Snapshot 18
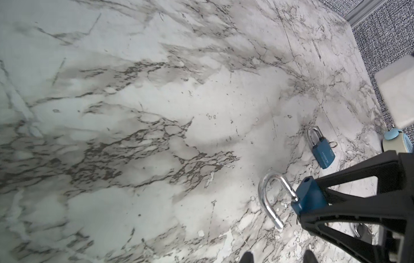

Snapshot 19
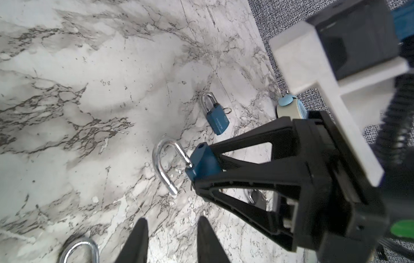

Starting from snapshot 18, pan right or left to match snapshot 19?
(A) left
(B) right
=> B
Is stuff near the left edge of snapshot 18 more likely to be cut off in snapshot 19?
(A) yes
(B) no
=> A
